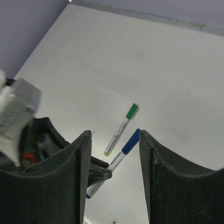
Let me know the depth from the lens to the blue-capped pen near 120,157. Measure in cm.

Approx. 25.5cm.

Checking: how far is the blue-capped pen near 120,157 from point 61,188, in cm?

Approx. 19.3cm.

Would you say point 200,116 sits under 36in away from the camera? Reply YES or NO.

YES.

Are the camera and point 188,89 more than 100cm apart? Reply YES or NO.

NO.

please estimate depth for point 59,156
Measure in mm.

Approx. 92mm.

